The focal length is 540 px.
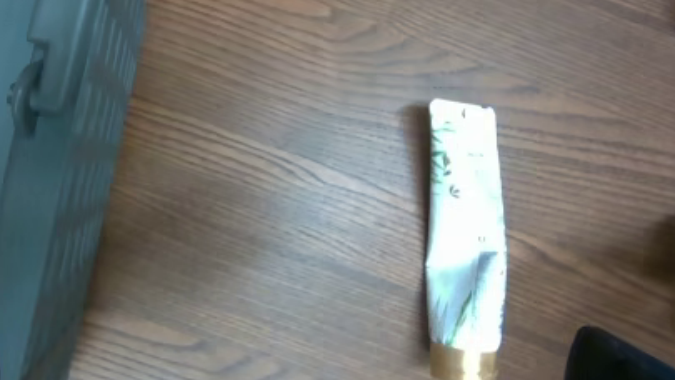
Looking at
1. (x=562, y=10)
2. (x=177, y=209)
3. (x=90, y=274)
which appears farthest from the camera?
(x=562, y=10)

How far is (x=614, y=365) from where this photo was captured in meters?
0.084

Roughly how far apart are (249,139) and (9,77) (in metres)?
0.187

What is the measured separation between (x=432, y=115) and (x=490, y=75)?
0.083 metres

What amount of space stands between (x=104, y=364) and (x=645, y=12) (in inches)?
21.00

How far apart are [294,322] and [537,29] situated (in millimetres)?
315

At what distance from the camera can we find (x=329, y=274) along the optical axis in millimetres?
438

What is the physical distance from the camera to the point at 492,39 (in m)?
0.461

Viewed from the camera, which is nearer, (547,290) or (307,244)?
(307,244)

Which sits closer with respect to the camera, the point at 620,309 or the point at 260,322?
the point at 260,322

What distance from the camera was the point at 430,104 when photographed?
1.356 feet

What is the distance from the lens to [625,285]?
485 mm

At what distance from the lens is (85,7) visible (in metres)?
0.139

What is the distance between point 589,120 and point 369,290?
0.767ft

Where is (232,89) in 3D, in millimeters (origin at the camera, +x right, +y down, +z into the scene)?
(-84, -80, 421)

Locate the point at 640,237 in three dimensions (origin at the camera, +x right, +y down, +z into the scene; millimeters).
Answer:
(252, 39, 487)

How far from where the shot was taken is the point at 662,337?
0.492 m

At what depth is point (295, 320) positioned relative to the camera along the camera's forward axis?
434mm

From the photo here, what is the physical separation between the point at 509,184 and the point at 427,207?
2.83 inches

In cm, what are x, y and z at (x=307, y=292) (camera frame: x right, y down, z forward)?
(-2.5, 8.1, 43.5)

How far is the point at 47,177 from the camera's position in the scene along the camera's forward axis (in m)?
0.145

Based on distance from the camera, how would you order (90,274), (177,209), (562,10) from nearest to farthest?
(90,274) → (177,209) → (562,10)

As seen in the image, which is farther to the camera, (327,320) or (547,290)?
(547,290)
